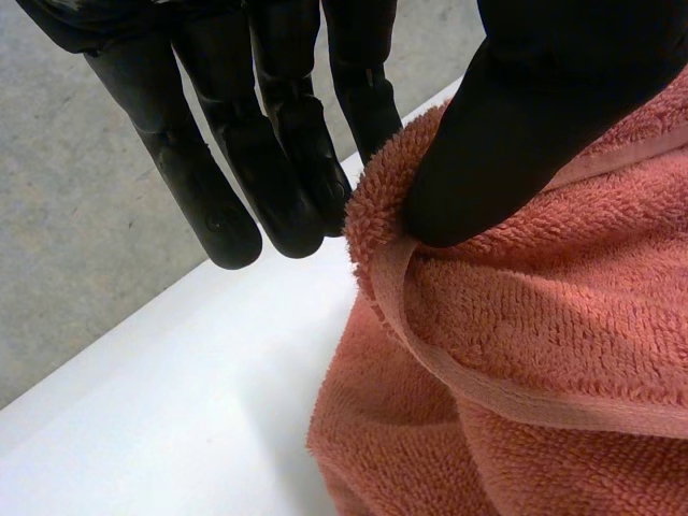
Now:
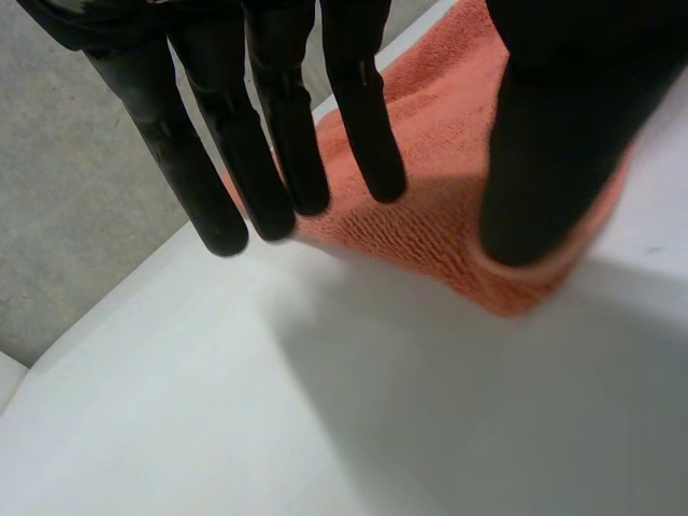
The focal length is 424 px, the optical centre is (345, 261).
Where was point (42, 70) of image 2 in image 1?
[2, 154]
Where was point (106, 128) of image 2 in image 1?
[63, 214]
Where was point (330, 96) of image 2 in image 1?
hidden
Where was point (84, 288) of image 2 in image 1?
[9, 377]
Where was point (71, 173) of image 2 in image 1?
[16, 257]
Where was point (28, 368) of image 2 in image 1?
out of view
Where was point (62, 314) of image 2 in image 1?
out of view
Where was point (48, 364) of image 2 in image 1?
out of view
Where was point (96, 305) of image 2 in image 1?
[20, 397]
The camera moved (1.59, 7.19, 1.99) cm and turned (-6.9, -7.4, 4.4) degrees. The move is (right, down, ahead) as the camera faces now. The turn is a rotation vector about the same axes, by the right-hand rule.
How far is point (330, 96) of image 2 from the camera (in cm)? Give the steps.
In image 1: hidden, so can't triangulate
Depth by eye ≈ 62.8 cm
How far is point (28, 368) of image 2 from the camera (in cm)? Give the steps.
In image 1: out of view, so can't triangulate
Depth by eye ≈ 57.3 cm
